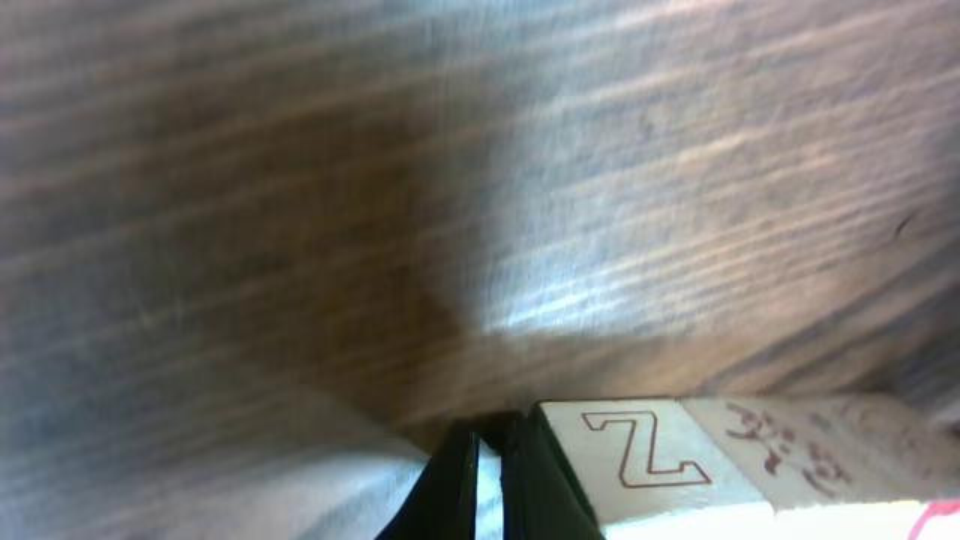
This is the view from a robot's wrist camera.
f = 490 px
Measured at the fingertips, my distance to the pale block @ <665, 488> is 3.5 centimetres.
